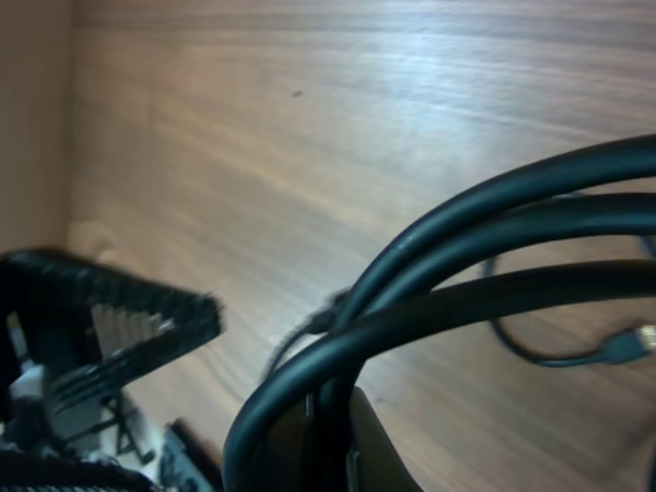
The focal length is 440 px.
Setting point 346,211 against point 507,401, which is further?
point 346,211

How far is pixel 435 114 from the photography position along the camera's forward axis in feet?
0.980

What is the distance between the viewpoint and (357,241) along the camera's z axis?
35.5 cm

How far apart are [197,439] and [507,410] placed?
41.4cm

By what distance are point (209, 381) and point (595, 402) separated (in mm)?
405

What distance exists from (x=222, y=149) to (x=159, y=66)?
15.9cm

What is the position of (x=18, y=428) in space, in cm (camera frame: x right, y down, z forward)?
(-11.6, 6.8, 16.5)

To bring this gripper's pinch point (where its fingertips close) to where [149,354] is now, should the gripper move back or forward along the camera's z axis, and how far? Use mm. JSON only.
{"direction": "forward", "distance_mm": 70}

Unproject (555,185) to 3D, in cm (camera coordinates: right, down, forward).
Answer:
(3.4, -0.9, 6.6)

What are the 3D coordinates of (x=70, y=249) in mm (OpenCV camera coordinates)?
(-455, 6, 780)

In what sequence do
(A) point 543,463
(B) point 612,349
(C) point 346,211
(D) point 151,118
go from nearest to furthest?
1. (B) point 612,349
2. (A) point 543,463
3. (C) point 346,211
4. (D) point 151,118

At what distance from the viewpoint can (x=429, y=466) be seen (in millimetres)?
333

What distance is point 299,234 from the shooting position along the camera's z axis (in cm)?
39.6

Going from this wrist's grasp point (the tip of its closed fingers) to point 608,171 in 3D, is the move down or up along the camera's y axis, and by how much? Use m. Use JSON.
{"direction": "up", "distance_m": 0.046}

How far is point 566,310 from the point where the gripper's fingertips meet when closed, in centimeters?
21.4

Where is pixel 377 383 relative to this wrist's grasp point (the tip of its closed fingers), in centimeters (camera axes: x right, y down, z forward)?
(4.0, 7.6, 26.1)

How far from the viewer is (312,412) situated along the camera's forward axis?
77mm

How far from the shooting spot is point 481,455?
30.3cm

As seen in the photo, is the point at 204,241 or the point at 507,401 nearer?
the point at 507,401

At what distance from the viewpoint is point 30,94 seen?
26.48 inches

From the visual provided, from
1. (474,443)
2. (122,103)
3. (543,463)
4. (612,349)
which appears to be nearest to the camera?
(612,349)

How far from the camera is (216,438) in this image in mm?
528

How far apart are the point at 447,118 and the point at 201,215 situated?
0.996 ft

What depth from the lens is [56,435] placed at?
16.9 cm

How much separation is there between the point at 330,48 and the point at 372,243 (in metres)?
0.160

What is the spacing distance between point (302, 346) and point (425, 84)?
0.810 ft

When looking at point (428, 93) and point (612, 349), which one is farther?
point (428, 93)
